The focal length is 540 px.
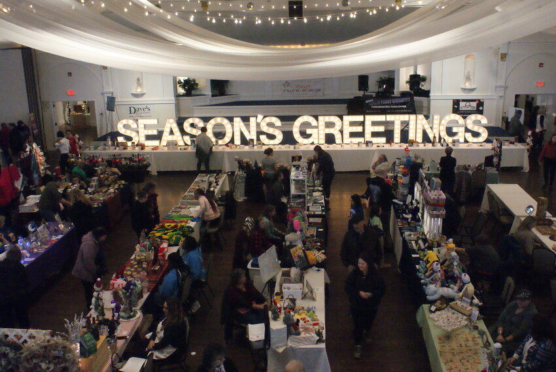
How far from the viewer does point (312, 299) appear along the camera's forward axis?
5875 mm

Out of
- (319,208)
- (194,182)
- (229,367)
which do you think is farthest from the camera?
(194,182)

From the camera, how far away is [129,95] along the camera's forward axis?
54.0 ft

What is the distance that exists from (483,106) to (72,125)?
14198 millimetres

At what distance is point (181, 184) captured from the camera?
40.2ft

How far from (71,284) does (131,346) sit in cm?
269

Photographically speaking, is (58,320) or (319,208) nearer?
(58,320)

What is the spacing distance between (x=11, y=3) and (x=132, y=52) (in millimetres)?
1646

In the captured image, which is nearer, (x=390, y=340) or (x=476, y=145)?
(x=390, y=340)

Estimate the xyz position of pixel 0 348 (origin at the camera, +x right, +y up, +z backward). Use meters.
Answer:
(-2.35, -1.38, -4.60)

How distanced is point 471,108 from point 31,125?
12.7m

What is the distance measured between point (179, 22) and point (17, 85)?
418 inches

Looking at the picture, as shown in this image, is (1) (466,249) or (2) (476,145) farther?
(2) (476,145)

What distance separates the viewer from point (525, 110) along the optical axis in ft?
62.0

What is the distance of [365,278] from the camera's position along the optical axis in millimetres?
5625

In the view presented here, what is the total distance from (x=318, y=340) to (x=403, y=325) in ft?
5.68

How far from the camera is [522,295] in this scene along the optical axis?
5082mm

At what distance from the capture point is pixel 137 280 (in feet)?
19.6

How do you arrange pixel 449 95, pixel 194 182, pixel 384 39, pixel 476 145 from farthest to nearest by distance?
pixel 449 95 → pixel 476 145 → pixel 194 182 → pixel 384 39

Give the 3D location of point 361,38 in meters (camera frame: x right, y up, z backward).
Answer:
(1.17, 2.07, -7.62)

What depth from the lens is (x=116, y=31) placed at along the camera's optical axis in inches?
215

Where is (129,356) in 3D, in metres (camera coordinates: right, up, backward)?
(-1.44, -1.66, -5.29)

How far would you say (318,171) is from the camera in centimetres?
1030
